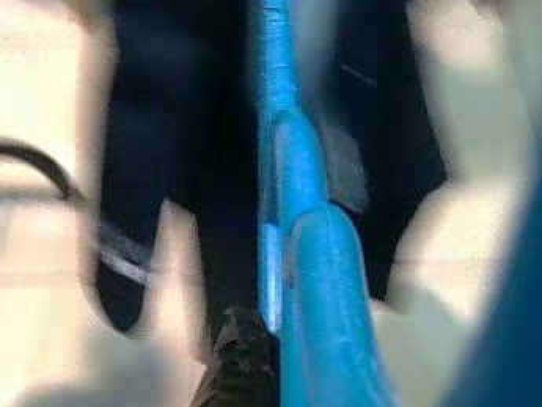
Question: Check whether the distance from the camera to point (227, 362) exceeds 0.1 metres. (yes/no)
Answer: No

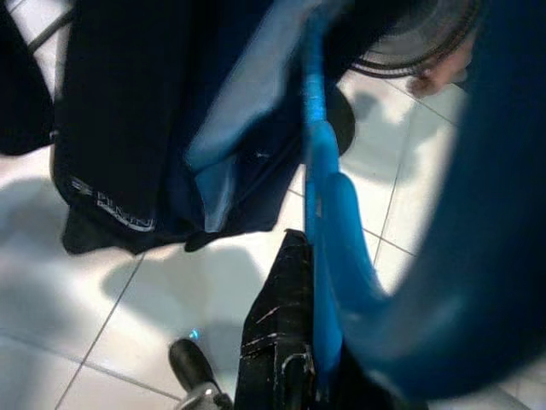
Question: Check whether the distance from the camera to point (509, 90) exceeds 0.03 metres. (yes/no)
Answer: Yes

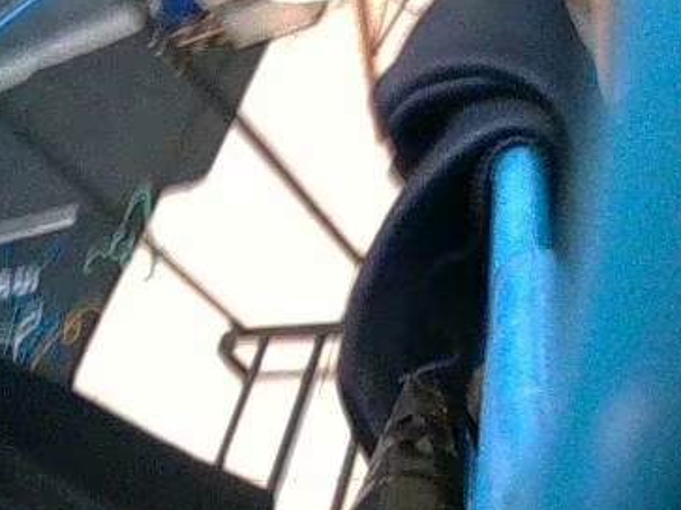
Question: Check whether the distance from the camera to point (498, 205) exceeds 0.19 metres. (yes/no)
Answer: No

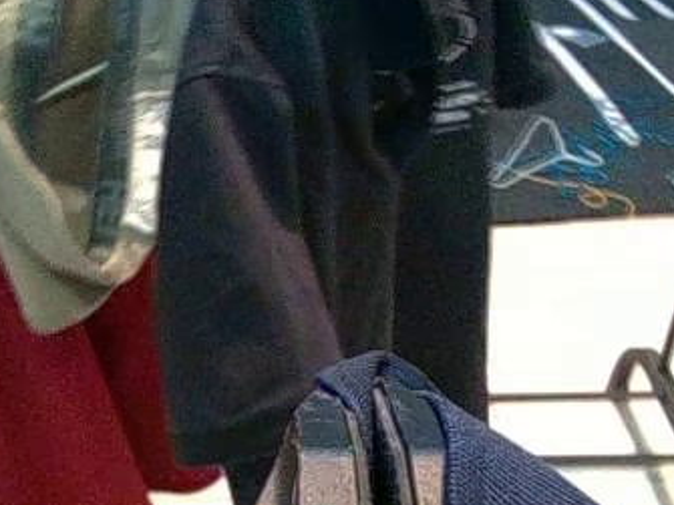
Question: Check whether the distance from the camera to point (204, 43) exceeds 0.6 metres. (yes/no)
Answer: No

